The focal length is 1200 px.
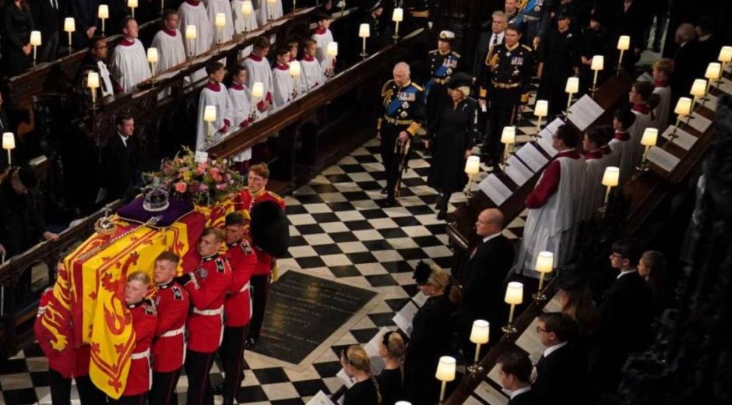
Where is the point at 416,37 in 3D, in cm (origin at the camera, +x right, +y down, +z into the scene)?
(76, -251, 1822)

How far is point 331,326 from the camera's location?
12531 mm

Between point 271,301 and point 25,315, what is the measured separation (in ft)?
8.67

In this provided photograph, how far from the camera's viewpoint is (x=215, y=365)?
11.6 metres

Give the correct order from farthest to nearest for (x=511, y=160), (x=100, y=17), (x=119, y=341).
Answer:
(x=100, y=17) → (x=511, y=160) → (x=119, y=341)

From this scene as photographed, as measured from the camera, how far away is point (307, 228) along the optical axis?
1471cm

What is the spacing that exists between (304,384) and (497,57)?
6.49 m

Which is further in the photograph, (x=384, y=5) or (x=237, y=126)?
(x=384, y=5)

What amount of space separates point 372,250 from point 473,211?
211 centimetres

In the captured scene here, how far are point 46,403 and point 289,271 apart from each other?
3.59 metres

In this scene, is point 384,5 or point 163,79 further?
point 384,5

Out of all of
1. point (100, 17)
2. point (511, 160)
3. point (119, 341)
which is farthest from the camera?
point (100, 17)

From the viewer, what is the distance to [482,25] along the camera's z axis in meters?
19.0

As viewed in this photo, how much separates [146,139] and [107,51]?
1538 mm

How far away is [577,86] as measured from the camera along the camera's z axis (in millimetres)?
14148

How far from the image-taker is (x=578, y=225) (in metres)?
12.2

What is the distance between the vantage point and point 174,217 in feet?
32.5

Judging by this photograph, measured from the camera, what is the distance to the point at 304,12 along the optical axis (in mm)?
17922

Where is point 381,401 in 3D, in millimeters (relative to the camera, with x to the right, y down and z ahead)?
(122, 1521, 9148)

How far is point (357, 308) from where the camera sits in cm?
1293

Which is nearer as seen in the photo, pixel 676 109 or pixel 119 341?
pixel 119 341

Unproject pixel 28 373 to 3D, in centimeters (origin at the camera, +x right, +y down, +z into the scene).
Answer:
(-316, 160, 1119)

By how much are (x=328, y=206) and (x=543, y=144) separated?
3.28 meters
